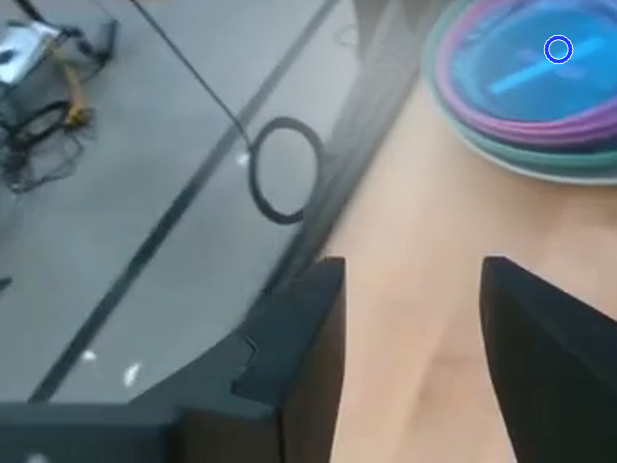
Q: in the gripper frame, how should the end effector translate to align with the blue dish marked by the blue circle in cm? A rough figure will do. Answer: 14 cm right and 0 cm up to line up with the blue dish marked by the blue circle.
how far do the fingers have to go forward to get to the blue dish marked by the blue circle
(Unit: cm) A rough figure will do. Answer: Around 37 cm forward.
